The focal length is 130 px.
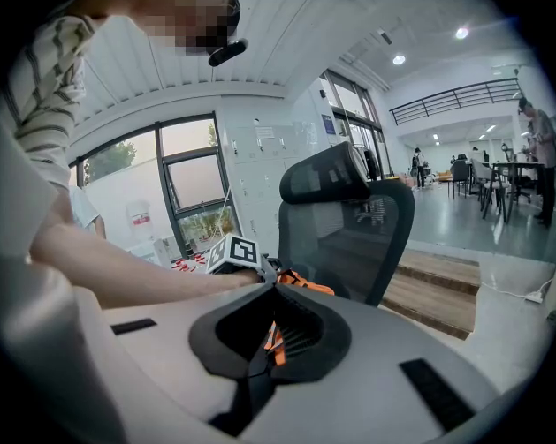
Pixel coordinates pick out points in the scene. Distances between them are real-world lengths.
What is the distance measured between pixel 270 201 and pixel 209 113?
188.4 cm

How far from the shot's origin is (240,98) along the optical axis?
1.634 metres

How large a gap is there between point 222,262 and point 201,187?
207.7 centimetres

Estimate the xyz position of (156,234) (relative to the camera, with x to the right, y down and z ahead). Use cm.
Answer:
(-142.5, 15.1, 123.9)

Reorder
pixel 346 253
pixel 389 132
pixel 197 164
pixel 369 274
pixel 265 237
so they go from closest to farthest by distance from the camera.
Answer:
pixel 369 274
pixel 346 253
pixel 265 237
pixel 197 164
pixel 389 132

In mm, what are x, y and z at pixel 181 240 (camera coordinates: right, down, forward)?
(-1421, 279, 1718)

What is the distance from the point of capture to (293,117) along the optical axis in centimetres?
202.0

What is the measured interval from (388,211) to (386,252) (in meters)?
0.098

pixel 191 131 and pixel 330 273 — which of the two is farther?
pixel 191 131

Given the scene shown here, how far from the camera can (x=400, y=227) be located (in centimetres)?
24.4

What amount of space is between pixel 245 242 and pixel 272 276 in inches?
3.26

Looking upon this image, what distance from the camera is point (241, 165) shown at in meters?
1.332

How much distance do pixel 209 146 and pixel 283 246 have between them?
6.684ft

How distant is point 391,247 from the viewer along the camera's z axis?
261 mm

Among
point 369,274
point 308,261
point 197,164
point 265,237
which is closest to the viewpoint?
point 369,274

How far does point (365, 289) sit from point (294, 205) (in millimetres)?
404

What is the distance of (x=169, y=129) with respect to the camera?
4.882 ft

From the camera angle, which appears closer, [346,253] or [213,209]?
[346,253]

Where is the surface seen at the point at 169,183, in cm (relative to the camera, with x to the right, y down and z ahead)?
(-160.0, -57.0, 160.5)

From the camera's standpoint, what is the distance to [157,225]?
5.142ft

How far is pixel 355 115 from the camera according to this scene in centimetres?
313.4

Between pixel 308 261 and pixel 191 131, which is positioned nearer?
pixel 308 261

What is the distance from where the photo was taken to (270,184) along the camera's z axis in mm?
1484
